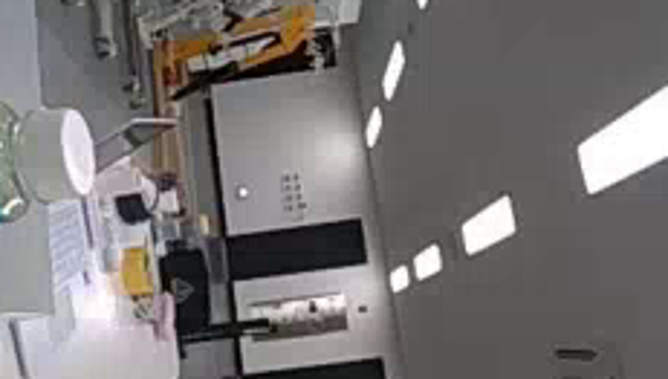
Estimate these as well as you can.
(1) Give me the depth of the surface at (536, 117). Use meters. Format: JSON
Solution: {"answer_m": 4.06}
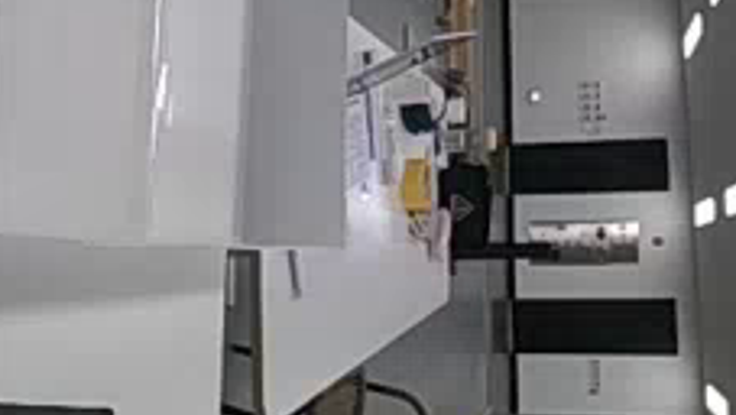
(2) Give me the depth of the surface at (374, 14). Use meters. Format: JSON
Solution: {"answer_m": 3.84}
